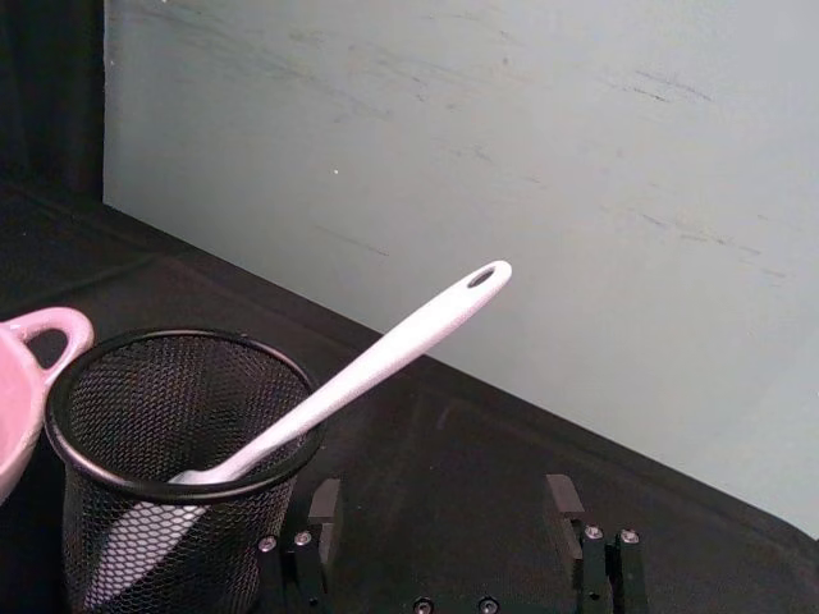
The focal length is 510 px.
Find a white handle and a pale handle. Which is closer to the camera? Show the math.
White handle: at (465, 297), depth ≈ 16.1 cm
Pale handle: at (55, 319), depth ≈ 23.6 cm
Depths: 16.1 < 23.6
Answer: white handle
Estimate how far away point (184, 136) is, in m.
0.79
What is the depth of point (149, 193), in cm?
84.9
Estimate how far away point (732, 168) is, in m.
0.58
